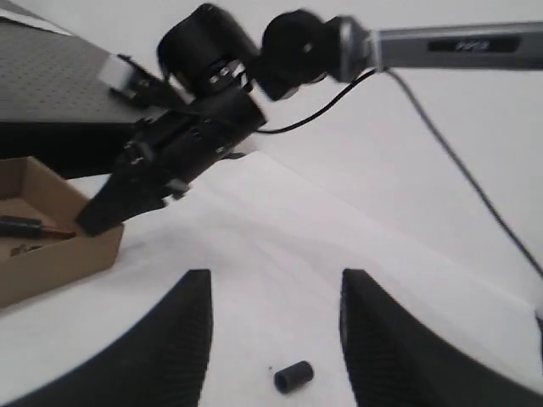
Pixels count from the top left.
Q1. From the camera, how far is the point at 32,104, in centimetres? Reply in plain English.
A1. Estimated at 57.0 centimeters.

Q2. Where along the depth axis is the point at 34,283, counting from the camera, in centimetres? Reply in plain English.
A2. It's roughly 33.9 centimeters from the lens.

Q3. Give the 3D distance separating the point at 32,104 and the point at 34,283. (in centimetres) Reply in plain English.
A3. It comes to 32.6 centimeters.

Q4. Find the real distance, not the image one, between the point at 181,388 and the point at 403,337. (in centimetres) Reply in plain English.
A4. 4.5 centimeters

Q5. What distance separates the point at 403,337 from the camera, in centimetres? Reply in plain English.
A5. It's 8.0 centimeters away.

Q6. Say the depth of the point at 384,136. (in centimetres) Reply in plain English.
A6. 78.1 centimeters or so.

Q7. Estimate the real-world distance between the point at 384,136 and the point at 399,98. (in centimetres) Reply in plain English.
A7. Close to 7.3 centimeters.

